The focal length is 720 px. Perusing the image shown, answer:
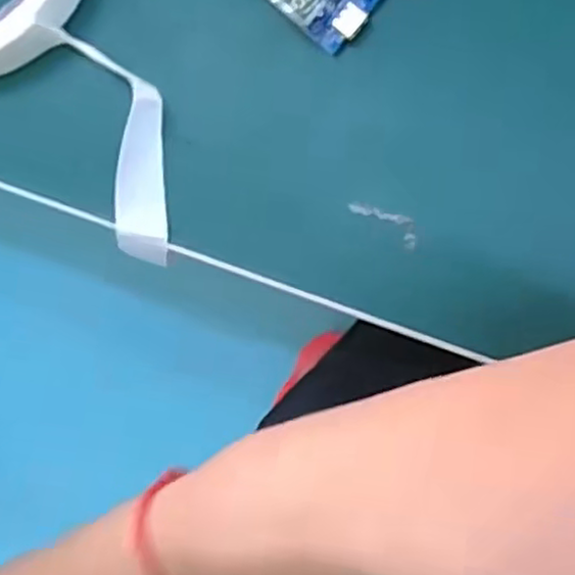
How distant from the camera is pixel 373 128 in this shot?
0.225 metres

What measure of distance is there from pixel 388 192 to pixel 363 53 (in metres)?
0.042

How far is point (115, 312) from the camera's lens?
1.526 meters

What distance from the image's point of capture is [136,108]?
0.214m

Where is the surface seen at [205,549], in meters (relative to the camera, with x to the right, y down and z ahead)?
(-0.016, 0.053, 0.146)

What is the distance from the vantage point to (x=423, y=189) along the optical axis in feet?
0.750

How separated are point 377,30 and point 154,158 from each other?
77 millimetres

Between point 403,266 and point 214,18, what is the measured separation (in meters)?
0.096

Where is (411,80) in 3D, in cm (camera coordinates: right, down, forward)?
(3.8, -6.3, 22.2)

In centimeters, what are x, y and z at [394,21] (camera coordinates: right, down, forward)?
(3.2, -7.9, 21.7)

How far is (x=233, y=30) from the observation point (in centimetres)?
22.5

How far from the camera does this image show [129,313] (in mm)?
1487

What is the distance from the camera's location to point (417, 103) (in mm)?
224

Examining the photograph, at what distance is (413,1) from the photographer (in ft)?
0.709

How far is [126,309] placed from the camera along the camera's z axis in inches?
58.16
